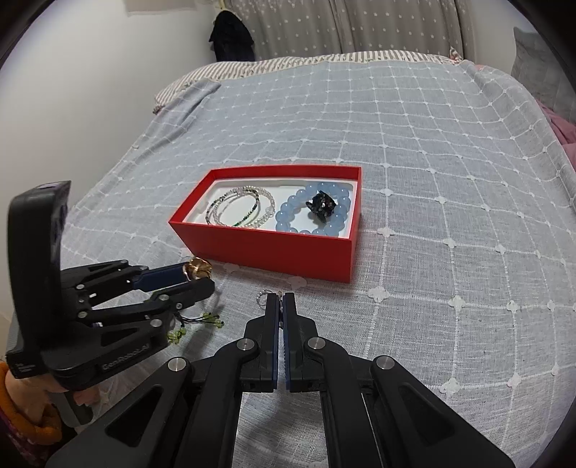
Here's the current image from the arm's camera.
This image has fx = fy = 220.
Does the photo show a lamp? no
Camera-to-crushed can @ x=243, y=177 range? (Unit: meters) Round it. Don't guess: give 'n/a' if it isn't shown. n/a
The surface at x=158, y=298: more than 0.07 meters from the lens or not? yes
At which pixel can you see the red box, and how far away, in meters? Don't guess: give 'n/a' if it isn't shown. x=273, y=248, 0.19 meters
